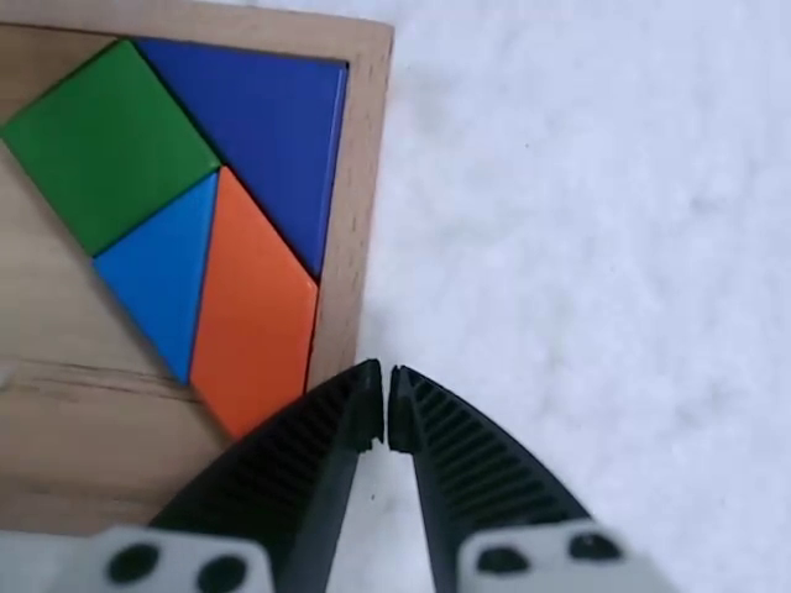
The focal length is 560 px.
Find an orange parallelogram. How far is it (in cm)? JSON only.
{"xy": [253, 323], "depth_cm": 13.1}
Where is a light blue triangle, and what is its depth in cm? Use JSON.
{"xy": [155, 278], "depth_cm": 13.1}
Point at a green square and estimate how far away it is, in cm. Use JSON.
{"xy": [105, 142], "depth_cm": 13.2}
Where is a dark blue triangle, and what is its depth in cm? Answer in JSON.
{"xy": [266, 135], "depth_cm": 13.3}
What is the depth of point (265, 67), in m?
0.13
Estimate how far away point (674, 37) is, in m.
0.14
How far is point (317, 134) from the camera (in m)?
0.13
